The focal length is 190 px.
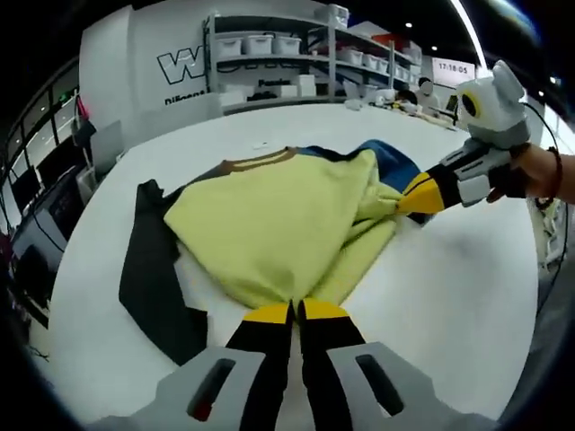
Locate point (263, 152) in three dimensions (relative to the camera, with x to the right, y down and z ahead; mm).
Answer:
(-56, -126, 366)

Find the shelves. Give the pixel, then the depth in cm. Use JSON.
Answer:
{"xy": [269, 57], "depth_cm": 152.1}

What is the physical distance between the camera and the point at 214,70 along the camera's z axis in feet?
4.403

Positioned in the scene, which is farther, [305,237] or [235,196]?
[235,196]

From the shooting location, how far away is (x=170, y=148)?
47.7 centimetres

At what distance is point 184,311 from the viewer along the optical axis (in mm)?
104

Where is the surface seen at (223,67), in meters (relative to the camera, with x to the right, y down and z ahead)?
(-0.880, -1.899, 1.793)

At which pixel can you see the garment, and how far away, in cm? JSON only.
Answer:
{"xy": [278, 224], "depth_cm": 17.0}

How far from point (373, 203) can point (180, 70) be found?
263.9 cm

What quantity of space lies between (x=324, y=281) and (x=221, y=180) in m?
0.175

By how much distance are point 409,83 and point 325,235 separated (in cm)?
467.4

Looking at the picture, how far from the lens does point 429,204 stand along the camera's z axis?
14.2 centimetres

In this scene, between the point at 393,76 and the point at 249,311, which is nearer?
the point at 249,311

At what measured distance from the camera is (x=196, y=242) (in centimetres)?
15.4

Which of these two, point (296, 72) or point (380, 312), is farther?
point (296, 72)

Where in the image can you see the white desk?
[449,305]

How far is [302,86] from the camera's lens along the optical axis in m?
2.003

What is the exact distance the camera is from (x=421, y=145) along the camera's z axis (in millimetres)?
446

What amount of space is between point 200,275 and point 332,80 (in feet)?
8.792

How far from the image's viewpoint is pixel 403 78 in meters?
2.585
